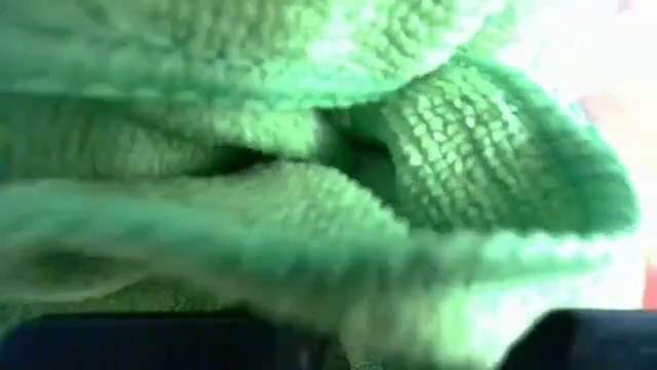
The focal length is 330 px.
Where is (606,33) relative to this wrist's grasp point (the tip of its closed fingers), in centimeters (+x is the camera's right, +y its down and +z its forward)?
(9.5, -7.8, 1.9)

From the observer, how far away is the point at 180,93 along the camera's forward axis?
0.07 meters

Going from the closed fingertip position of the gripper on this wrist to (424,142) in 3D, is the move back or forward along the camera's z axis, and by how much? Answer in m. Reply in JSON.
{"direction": "back", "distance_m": 0.026}

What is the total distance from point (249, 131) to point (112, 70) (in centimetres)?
3.0

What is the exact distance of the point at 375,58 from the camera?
0.08 m

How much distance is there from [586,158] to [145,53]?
0.336ft

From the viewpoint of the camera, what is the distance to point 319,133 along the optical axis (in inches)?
3.37

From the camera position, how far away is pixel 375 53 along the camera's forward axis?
78mm

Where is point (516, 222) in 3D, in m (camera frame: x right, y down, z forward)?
(0.042, 0.009, 0.077)

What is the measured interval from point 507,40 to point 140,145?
107 millimetres

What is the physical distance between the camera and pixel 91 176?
74 mm

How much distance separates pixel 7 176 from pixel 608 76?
20.0 centimetres

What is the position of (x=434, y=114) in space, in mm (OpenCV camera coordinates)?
(26, -18, 86)

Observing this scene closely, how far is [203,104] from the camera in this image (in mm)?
72

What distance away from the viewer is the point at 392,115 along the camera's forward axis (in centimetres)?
8.6

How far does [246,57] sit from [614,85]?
0.15 m

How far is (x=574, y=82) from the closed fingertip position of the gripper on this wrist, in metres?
0.11

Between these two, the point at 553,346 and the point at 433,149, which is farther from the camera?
the point at 433,149

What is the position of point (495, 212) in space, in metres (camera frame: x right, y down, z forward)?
(0.038, 0.006, 0.079)

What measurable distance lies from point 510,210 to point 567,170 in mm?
18

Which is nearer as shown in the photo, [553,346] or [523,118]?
[553,346]

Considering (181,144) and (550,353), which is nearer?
(550,353)

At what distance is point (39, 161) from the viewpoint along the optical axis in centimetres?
7.3

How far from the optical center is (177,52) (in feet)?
0.22

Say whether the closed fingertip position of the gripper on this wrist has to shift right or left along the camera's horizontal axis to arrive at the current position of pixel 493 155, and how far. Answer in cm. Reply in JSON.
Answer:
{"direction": "right", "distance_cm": 2.9}
